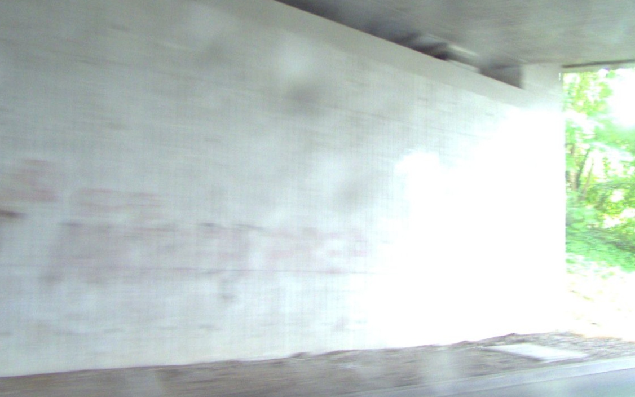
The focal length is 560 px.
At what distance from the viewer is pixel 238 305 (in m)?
7.46

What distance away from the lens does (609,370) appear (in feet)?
24.2

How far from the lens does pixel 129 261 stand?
6.70 meters

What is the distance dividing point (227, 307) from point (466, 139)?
540cm

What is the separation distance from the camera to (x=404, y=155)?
30.8 feet

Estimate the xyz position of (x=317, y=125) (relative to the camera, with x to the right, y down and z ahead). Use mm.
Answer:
(-18, -1028, 8380)

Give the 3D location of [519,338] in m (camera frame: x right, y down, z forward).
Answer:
(3.42, 2.28, 9.42)

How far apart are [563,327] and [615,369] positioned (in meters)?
3.39

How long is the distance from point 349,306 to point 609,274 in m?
9.90

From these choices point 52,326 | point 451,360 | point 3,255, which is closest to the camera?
point 3,255

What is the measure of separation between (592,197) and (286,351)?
17486 millimetres

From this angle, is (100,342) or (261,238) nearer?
(100,342)

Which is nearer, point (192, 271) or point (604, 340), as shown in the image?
point (192, 271)

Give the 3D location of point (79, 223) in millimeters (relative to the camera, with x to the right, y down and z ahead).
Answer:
(-2809, 277, 6445)

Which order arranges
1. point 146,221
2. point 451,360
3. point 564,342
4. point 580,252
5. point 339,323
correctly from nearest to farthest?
point 146,221 < point 451,360 < point 339,323 < point 564,342 < point 580,252

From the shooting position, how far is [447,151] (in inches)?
390

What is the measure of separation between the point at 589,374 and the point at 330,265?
12.2 ft

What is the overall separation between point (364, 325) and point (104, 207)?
13.9ft

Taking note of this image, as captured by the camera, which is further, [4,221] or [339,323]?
[339,323]

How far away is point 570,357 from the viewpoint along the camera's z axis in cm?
773

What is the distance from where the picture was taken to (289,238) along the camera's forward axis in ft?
26.3

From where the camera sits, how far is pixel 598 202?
19.1 m

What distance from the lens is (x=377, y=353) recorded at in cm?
788
